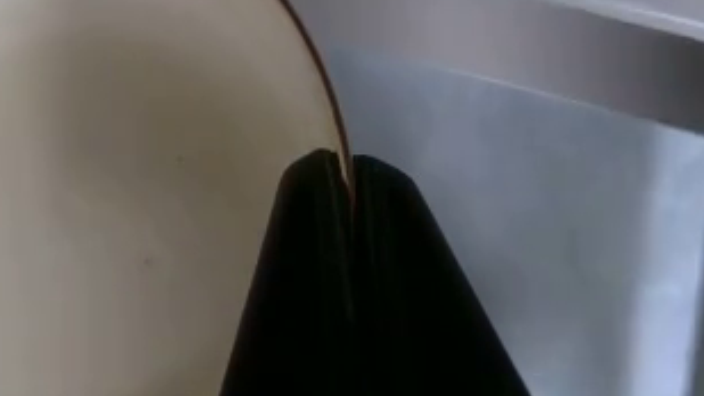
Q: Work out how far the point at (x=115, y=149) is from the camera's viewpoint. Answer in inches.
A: Approximately 6.9 in.
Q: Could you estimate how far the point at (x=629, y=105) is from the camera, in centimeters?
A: Somewhere near 53.1 cm.
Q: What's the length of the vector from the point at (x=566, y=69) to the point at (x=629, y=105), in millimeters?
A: Best guess: 50 mm.
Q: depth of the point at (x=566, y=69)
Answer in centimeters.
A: Close to 53.4 cm.
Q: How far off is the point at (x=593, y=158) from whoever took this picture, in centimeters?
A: I'd estimate 66.3 cm.
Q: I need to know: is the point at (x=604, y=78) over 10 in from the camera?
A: yes
